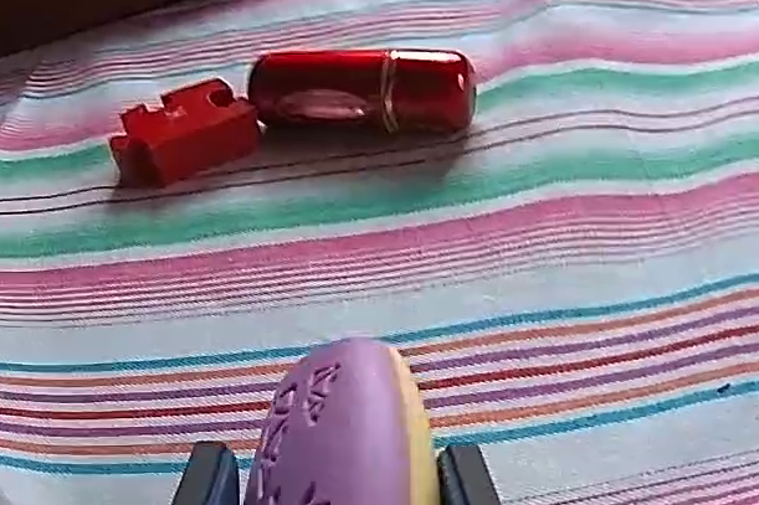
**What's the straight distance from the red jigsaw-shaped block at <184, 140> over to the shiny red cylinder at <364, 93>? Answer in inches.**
2.3 inches

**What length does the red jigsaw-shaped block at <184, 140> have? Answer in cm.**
4.8 centimetres

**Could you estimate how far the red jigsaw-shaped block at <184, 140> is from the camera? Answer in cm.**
23.5 centimetres

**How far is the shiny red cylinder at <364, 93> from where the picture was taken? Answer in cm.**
23.0 centimetres

